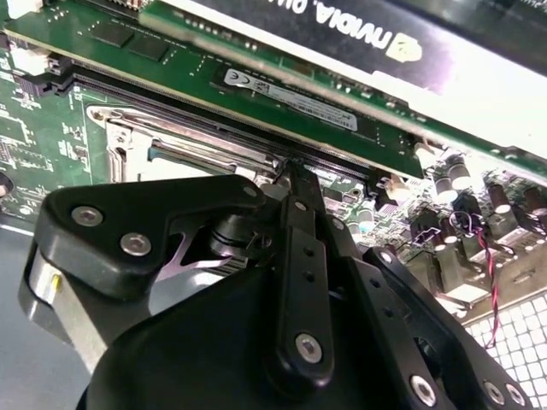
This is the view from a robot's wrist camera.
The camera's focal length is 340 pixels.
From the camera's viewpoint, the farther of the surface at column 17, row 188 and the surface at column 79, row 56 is the surface at column 17, row 188.
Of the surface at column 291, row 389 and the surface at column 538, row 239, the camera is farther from the surface at column 538, row 239.
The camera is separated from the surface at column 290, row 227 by 4.0 inches.
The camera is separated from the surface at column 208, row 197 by 4.0 inches.
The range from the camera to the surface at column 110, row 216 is 3.0 inches.
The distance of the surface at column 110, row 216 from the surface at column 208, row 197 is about 1.2 inches.
